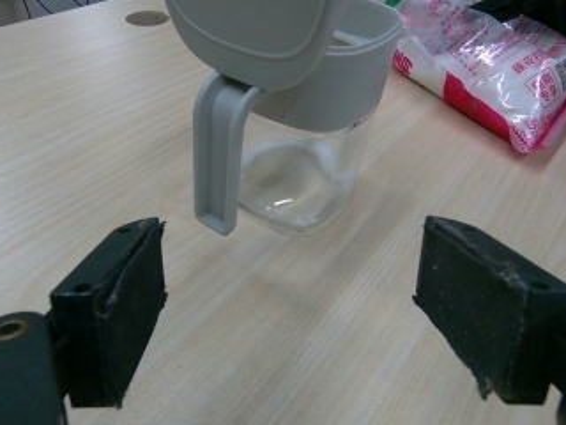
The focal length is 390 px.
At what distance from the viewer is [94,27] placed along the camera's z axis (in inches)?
15.90

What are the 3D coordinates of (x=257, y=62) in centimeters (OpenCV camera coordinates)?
(-0.9, -5.3, 13.6)

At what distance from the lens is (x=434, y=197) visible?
252 mm

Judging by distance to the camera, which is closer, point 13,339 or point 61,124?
point 13,339

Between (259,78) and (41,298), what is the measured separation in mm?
143

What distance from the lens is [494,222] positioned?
24.1 centimetres

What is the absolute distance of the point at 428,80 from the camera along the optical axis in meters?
0.337

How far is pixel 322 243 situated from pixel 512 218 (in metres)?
0.124

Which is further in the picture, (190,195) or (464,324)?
(190,195)

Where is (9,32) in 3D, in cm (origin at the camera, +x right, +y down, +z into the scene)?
(-28.3, -18.6, 38.0)

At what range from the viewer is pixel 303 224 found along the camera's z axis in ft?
0.727

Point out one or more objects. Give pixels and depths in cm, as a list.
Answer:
- jar (303, 167): 26.1 cm

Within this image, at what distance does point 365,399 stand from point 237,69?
0.140 m

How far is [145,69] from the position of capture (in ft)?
1.125

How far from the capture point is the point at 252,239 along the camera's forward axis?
0.699ft

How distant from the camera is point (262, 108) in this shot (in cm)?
17.0

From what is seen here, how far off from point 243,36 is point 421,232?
6.05 inches

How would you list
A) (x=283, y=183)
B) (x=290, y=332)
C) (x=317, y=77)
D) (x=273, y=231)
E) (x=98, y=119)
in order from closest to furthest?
(x=317, y=77)
(x=290, y=332)
(x=273, y=231)
(x=283, y=183)
(x=98, y=119)
